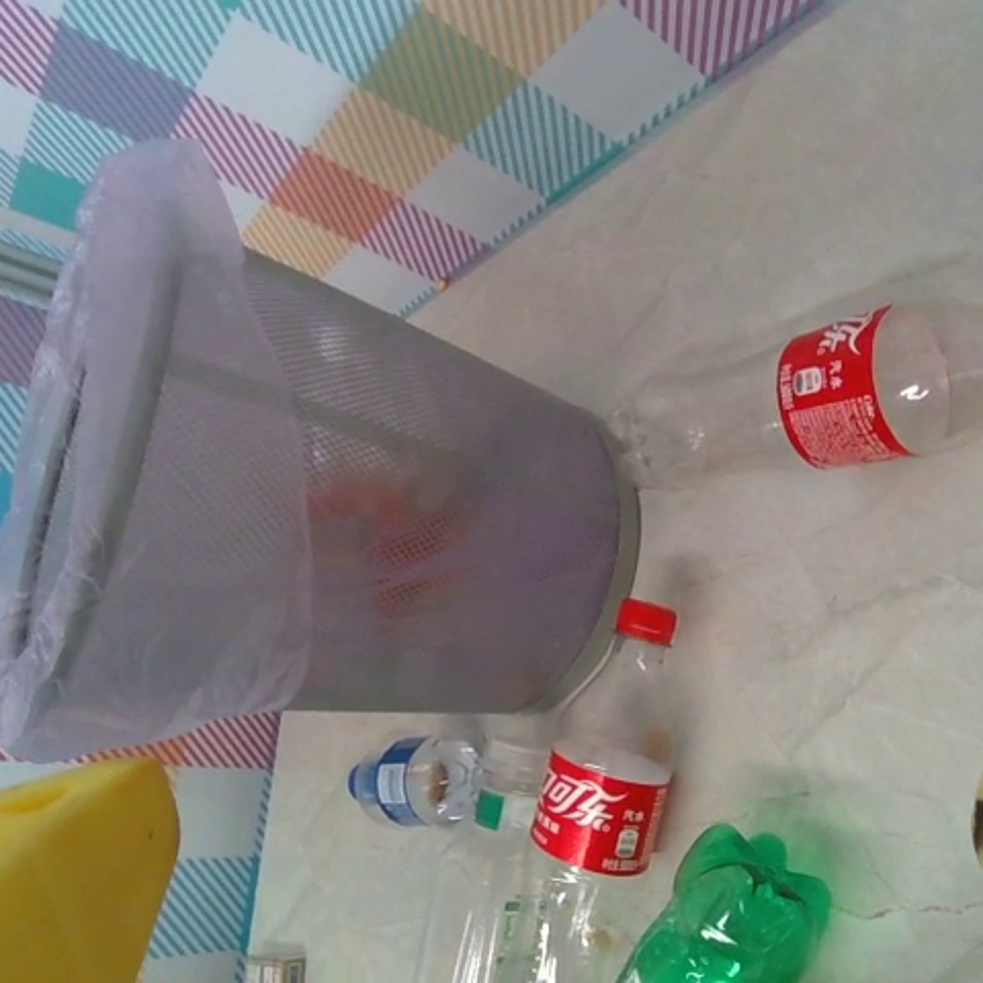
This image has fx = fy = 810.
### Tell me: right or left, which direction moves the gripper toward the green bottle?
right

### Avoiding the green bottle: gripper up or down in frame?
up

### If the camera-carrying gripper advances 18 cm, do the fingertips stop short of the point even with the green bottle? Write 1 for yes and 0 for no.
0

